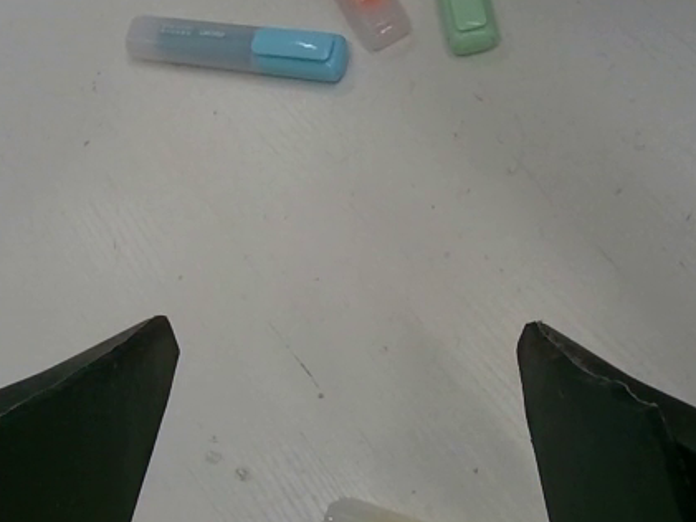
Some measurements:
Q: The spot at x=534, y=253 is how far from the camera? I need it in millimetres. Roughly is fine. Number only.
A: 280
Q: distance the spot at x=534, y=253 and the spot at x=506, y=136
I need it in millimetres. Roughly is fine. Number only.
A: 57
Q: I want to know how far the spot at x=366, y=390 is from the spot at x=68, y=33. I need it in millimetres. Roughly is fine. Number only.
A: 261
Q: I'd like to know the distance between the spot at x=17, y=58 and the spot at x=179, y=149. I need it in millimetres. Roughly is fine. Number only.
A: 122
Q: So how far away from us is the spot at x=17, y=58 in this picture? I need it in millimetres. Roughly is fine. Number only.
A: 370
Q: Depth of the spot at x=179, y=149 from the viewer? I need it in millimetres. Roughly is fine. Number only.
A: 332
